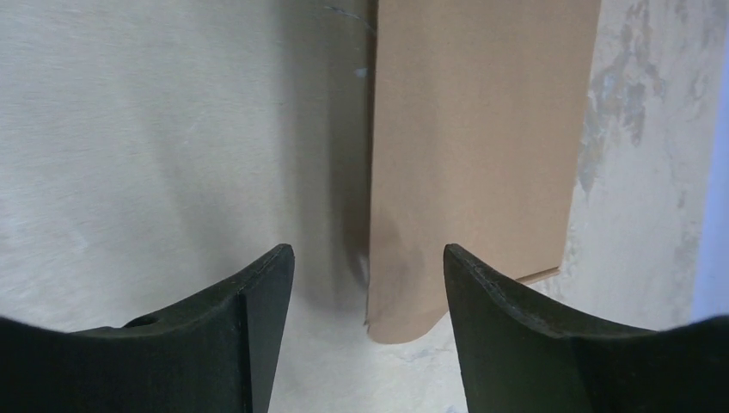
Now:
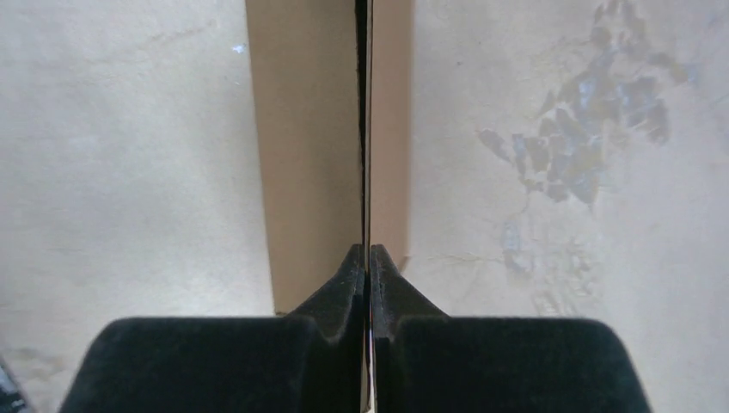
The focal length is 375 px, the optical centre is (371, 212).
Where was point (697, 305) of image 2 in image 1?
[623, 285]
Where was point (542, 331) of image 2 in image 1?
on the gripper
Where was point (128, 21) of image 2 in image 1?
out of view
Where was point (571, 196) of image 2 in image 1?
[578, 184]
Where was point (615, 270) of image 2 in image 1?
[589, 255]
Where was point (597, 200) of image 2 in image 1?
[592, 190]
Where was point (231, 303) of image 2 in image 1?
hidden
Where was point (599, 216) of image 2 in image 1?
[590, 205]
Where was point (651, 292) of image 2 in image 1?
[604, 274]
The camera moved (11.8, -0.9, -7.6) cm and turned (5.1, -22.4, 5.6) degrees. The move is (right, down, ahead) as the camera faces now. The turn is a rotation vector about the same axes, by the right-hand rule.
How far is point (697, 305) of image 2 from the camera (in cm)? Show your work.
In image 1: (623, 285)
Lens distortion: small
Corrected for the turn = (623, 285) rotated by (-5.1, 22.4, -5.6) degrees = (960, 319)
Disparity in x = 960 − 697 = 263 px
Pixels from centre = 960 − 371 = 589 px
Depth = (focal length × move right − pixels from centre × move ahead) / disparity = (375 × 11.8 − 589 × (-7.6)) / 263 = (4425 − (-4476.4)) / 263 = 8901.4 / 263 = 33.8 cm
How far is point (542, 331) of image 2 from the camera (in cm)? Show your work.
In image 1: it moves with the camera, so can't triangulate
Depth by eye ≈ 3.3 cm
